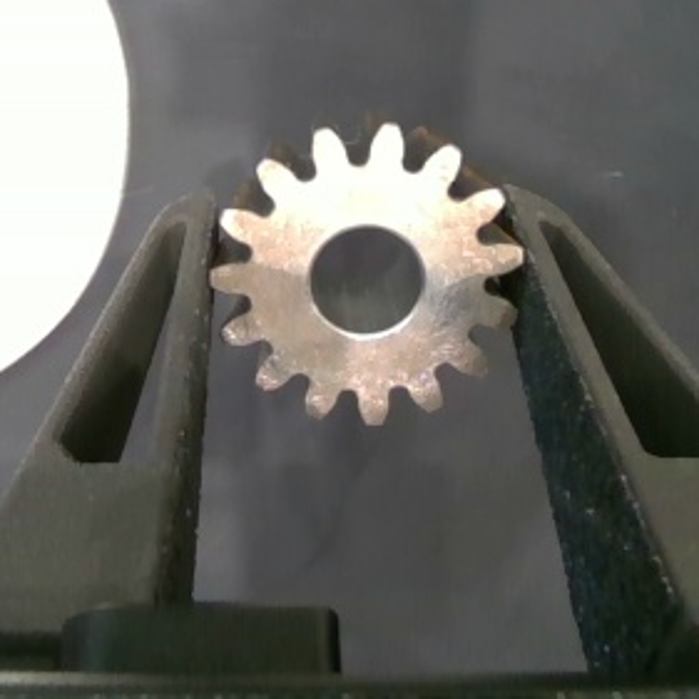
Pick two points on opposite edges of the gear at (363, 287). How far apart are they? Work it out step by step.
Actual size ≈ 3.6 cm
Opposite edges: (347, 389), (391, 126)
Size in pixels = √((391 - 347)² + (389 - 126)²) = 267 px
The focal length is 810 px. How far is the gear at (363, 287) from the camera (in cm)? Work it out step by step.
Distance from the camera = focal length · actual size / size in pixels = 810 · 3.6 / 267 = 10.9 cm
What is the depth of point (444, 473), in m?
0.188
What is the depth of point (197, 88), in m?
0.167
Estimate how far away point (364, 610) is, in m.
0.200
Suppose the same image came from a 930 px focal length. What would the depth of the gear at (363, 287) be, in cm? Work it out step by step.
Distance from the camera = focal length · actual size / size in pixels = 930 · 3.6 / 267 = 12.5 cm
